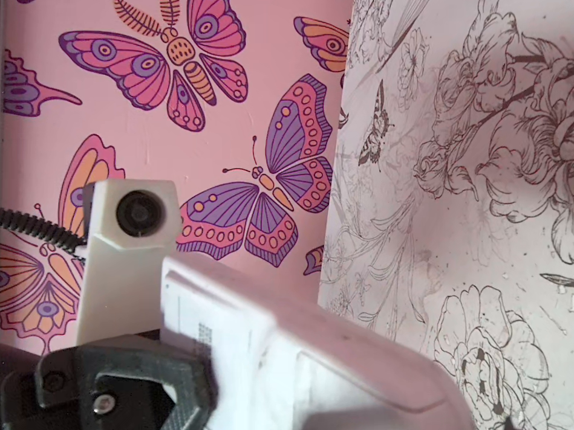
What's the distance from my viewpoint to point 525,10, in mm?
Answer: 204 mm.
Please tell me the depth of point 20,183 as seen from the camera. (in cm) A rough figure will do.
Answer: 57 cm.
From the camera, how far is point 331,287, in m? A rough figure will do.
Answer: 0.52 m.
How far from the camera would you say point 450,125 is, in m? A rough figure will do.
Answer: 0.27 m.
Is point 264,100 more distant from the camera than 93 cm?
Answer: No.
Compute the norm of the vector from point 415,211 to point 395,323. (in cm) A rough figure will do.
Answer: 9 cm.
